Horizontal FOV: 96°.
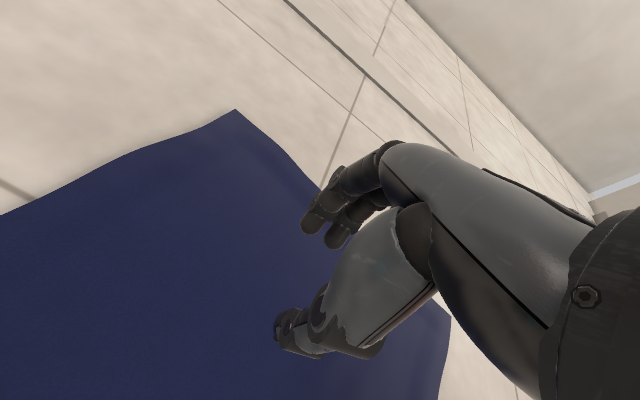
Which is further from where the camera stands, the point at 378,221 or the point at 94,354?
the point at 94,354

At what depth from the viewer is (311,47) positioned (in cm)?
70.5

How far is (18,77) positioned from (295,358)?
0.415 m

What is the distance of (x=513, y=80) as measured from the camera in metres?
1.774

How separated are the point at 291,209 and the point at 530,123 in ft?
7.066

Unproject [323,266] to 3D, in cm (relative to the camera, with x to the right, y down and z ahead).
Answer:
(0.5, 9.2, 39.9)

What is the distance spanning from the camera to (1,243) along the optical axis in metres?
0.224

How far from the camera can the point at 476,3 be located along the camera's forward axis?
5.148 feet

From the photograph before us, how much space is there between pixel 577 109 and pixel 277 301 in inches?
90.79

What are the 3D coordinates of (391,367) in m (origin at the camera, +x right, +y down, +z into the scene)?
(0.096, 0.224, 0.384)

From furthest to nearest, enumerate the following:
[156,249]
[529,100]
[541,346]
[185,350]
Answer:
[529,100] > [156,249] > [185,350] > [541,346]

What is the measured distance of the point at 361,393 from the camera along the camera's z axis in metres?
0.341

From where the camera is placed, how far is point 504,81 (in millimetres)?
1790

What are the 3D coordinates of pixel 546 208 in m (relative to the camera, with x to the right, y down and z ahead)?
(0.053, 0.002, 0.067)

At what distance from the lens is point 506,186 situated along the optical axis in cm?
7.6

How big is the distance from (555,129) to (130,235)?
7.992 feet

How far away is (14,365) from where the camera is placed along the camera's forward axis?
0.200m

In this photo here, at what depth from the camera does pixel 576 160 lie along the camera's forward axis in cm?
200.7

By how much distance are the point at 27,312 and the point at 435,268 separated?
297 mm

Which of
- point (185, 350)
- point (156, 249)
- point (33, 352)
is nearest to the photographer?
point (33, 352)

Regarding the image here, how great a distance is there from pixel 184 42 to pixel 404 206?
506mm

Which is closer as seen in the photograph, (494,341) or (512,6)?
(494,341)

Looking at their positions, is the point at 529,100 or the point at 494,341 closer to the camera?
the point at 494,341
